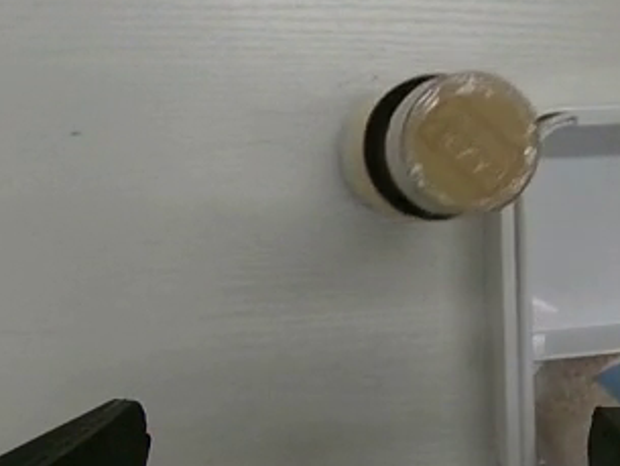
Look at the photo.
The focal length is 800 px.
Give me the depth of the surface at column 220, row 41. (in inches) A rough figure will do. 12 inches or so.
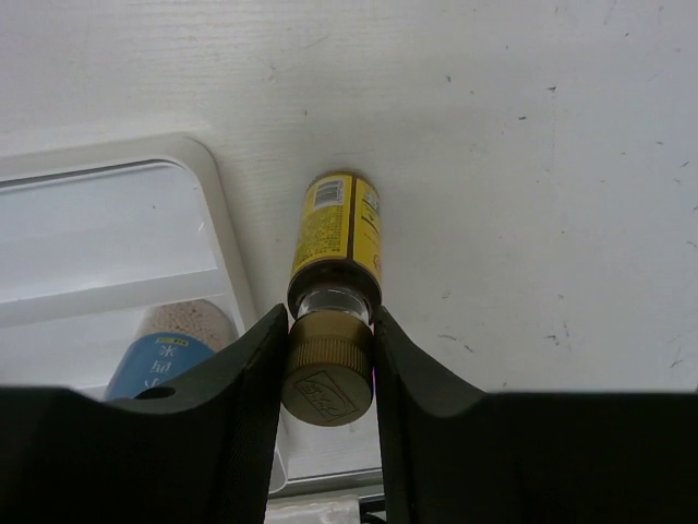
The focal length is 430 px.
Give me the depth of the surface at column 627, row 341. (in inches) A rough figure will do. 14 inches or so.
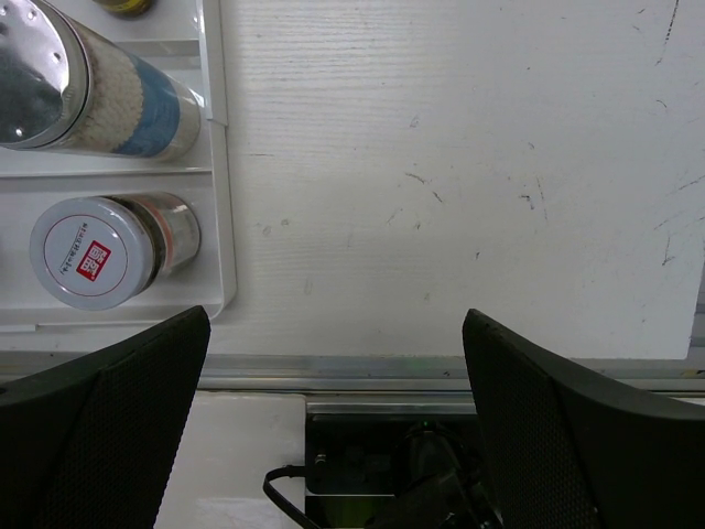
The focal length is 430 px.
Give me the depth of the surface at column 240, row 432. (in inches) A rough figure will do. 14 inches or so.
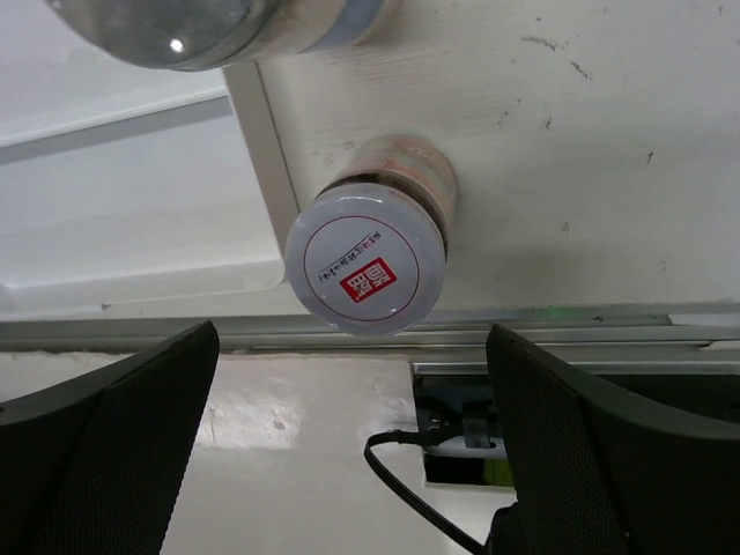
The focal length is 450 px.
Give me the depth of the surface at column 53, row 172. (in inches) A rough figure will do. 11 inches or so.
